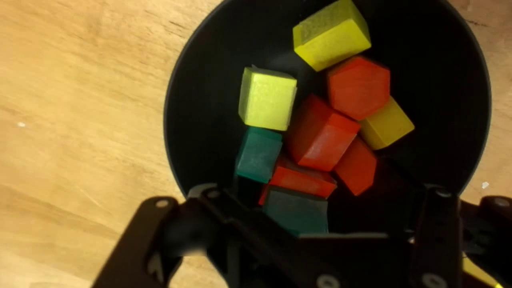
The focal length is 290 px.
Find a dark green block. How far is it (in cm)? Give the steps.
Location: (296, 211)
Endpoints: (264, 205), (327, 220)
Apparent size = √((327 − 264)² + (220 − 205)²) = 65 px
Actual size ≈ 4.0 cm
Depth = focal length × actual size / apparent size = 290 × 4.0 / 65 = 17.8 cm
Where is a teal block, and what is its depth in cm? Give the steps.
Location: (259, 155)
Endpoints: (251, 179), (266, 129)
Apparent size = √((266 − 251)² + (179 − 129)²) = 52 px
Actual size ≈ 3.4 cm
Depth = focal length × actual size / apparent size = 290 × 3.4 / 52 = 19.0 cm
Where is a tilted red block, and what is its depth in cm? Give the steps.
Location: (322, 138)
Endpoints: (299, 165), (335, 110)
Apparent size = √((335 − 299)² + (165 − 110)²) = 66 px
Actual size ≈ 4.1 cm
Depth = focal length × actual size / apparent size = 290 × 4.1 / 66 = 18.0 cm
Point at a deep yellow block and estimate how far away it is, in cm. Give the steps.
Location: (385, 124)
Endpoints: (366, 141), (403, 112)
Apparent size = √((403 − 366)² + (141 − 112)²) = 47 px
Actual size ≈ 3.1 cm
Depth = focal length × actual size / apparent size = 290 × 3.1 / 47 = 19.1 cm
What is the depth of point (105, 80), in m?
0.220
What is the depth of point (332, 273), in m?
0.071
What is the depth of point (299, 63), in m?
0.204
